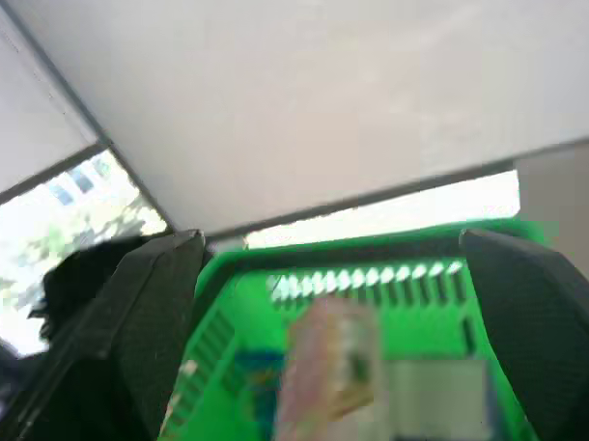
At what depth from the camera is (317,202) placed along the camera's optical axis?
86.6 cm

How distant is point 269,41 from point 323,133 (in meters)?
0.191

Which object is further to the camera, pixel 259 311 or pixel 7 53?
pixel 7 53

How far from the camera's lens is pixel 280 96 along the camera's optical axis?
0.726 metres

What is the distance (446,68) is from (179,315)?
0.593m

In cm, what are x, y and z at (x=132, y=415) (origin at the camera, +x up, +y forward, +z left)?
(-3.4, 6.5, 2.8)

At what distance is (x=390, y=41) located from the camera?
574 millimetres

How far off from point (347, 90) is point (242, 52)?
0.677 feet

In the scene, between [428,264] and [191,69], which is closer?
[428,264]

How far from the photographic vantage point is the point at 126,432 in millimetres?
65

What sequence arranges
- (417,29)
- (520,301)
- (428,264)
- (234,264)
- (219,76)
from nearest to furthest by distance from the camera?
(520,301), (428,264), (234,264), (417,29), (219,76)

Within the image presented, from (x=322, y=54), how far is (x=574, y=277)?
2.092ft

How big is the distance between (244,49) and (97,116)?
0.548 meters

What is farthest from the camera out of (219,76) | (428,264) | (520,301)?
(219,76)

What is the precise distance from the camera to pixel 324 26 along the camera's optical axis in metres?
0.603

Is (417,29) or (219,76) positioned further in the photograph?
(219,76)

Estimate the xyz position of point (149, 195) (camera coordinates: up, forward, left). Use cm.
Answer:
(7.7, 115.8, 44.2)

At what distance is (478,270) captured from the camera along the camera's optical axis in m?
0.095

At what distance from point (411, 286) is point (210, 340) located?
0.628ft

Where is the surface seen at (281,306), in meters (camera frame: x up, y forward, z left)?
(-0.088, 0.389, 0.013)

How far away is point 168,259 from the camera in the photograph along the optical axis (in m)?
0.080

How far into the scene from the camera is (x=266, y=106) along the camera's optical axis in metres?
0.753

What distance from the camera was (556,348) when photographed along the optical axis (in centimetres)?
6.5
